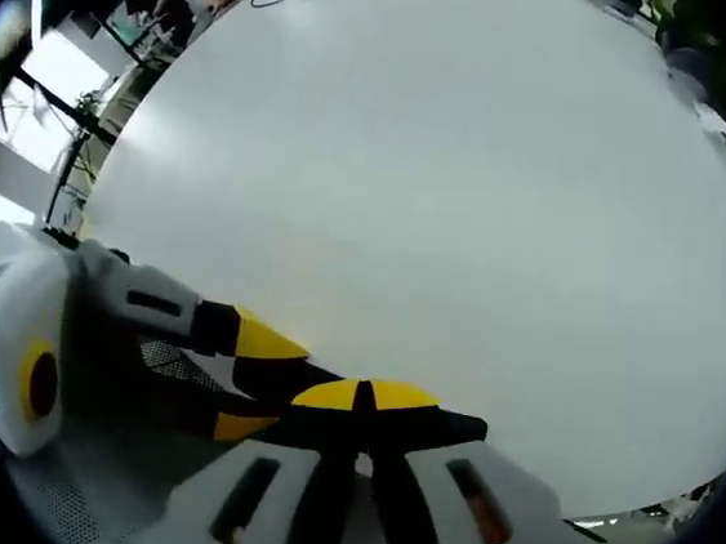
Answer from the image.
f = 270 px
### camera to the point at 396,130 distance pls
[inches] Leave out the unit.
6.8

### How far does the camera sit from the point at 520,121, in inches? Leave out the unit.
5.8

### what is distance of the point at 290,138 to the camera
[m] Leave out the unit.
0.200

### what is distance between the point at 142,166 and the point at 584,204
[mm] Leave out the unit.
528

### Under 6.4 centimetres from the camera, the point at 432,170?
no

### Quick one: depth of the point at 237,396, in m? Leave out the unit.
0.134

